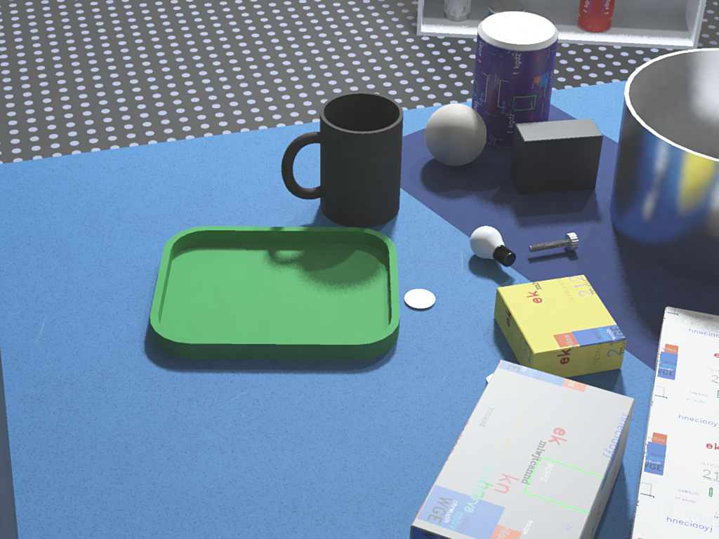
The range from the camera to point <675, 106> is 44.4 inches.
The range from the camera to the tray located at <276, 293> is 39.2 inches.
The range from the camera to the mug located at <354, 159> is 40.7 inches.
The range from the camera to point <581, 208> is 43.5 inches.
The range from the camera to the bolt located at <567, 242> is 41.2 inches.
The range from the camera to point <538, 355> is 35.5 inches.
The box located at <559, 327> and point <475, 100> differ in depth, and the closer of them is the box located at <559, 327>.
